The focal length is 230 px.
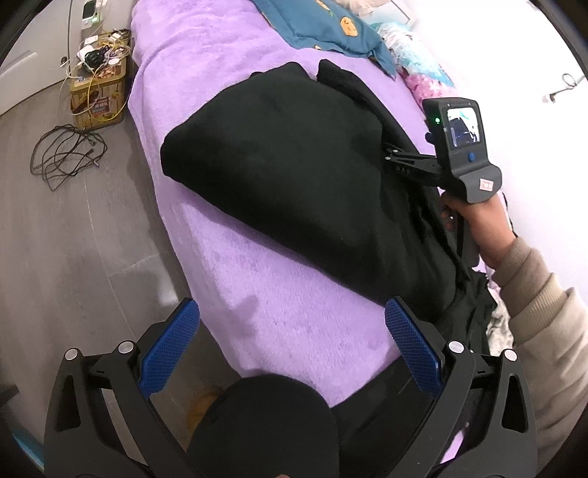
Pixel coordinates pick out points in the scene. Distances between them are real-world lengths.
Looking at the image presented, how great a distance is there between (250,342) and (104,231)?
0.595 m

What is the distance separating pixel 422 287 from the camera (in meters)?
0.349

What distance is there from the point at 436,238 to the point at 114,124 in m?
1.042

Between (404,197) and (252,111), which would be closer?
(252,111)

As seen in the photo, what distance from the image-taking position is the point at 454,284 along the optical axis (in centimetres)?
37.4

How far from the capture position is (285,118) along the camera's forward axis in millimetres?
257

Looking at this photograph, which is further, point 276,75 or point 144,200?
point 144,200

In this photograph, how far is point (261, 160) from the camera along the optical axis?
0.765 feet

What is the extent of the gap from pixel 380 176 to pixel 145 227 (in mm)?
641

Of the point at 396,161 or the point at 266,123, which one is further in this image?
the point at 396,161

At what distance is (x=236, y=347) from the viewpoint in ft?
0.805

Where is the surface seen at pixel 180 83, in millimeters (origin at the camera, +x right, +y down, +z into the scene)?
(-185, -264, 287)

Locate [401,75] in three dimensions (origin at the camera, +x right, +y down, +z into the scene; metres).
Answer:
(0.601, -0.881, 0.878)

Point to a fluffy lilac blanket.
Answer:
[294, 324]

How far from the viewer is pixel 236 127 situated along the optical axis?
8.80 inches

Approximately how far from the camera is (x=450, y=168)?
0.209m

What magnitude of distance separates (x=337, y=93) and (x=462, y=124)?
8.42 inches

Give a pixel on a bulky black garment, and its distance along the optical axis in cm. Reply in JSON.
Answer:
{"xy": [287, 184], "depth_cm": 24.3}

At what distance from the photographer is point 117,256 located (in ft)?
1.722
